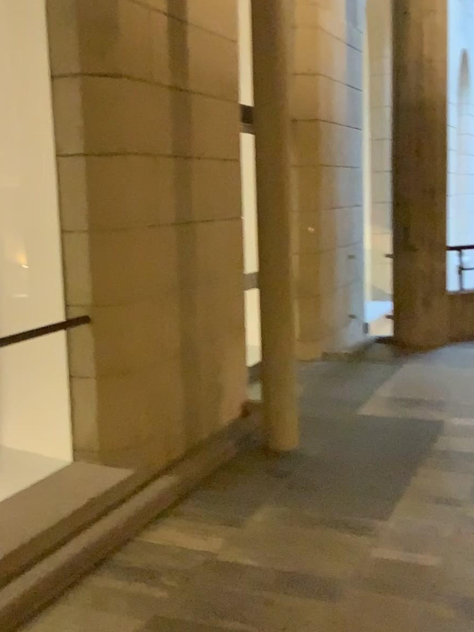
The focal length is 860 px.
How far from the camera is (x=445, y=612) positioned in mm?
3091

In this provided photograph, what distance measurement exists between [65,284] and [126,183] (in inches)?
24.1

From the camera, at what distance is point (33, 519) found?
12.3 ft

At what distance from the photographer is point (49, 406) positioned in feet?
15.1

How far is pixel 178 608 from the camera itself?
3.17m

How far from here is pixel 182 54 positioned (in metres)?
4.95

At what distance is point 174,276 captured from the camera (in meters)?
4.93

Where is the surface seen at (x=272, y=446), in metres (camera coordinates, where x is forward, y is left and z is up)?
(4.86, -0.19, -0.73)

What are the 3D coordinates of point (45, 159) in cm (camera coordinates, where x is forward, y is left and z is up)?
(436, 98, 80)

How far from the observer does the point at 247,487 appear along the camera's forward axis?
4.39 meters

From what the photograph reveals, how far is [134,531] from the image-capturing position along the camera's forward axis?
3845 mm

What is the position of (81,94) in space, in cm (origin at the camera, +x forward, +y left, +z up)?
(426, 78, 111)

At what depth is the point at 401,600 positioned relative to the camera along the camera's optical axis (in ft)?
10.4
